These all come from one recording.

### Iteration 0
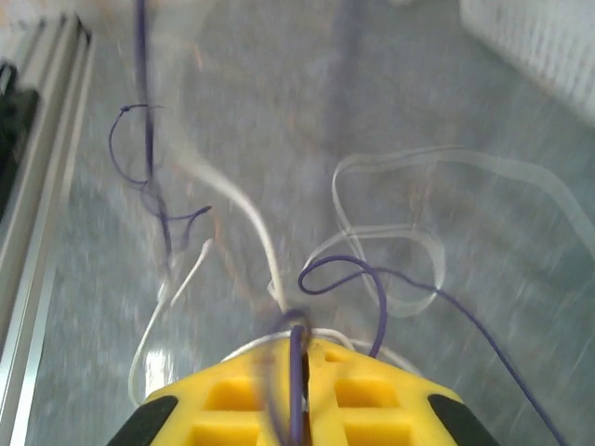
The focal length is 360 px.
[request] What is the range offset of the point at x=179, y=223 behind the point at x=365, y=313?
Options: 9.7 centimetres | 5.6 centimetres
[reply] 5.6 centimetres

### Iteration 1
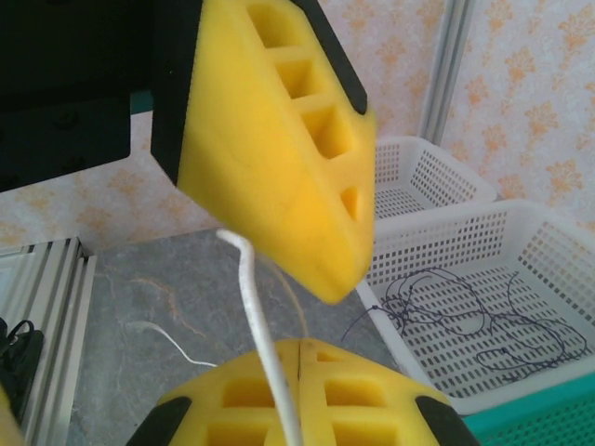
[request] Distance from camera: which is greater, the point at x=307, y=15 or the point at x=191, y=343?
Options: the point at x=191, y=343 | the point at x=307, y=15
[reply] the point at x=191, y=343
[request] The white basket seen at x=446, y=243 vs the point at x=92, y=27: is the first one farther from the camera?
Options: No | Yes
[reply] Yes
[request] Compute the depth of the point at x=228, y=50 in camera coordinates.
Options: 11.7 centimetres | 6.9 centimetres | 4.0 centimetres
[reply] 6.9 centimetres
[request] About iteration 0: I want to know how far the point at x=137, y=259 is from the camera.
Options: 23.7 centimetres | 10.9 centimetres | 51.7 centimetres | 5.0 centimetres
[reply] 23.7 centimetres
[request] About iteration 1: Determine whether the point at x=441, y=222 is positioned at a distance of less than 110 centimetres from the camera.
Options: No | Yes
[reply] Yes
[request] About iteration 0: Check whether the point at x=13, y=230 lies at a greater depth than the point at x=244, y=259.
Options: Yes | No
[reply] Yes
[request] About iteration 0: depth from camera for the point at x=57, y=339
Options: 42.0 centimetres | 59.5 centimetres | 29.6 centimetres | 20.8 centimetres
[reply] 20.8 centimetres
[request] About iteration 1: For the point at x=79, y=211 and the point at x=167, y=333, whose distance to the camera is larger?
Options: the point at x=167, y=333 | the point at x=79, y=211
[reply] the point at x=79, y=211
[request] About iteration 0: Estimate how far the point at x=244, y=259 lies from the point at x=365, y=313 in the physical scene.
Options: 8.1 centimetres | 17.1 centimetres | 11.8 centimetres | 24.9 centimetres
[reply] 8.1 centimetres
